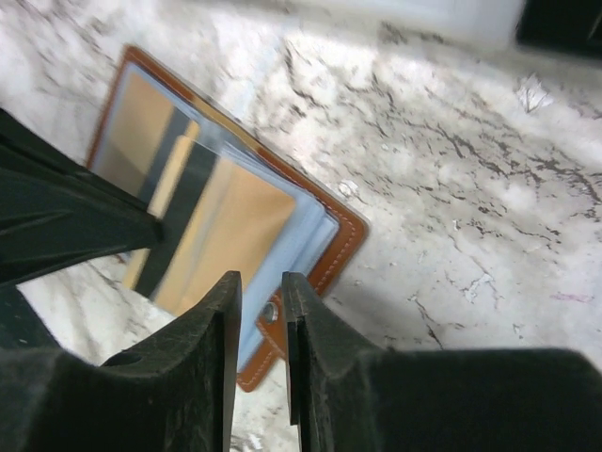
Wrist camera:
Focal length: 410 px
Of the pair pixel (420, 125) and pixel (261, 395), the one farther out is pixel (261, 395).
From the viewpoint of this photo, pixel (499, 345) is 143 millimetres away.
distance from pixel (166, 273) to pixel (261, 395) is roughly 74 millimetres
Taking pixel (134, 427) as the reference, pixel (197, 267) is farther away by 133 millimetres.
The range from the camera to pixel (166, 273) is 187 millimetres.
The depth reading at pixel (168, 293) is 190 millimetres.
